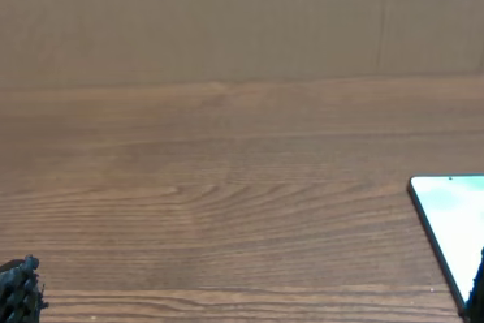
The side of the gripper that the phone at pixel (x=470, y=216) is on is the right.
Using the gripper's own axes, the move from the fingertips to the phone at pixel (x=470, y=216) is 181 mm right, 135 mm down and 204 mm forward.
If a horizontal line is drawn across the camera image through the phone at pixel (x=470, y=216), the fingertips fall below it.
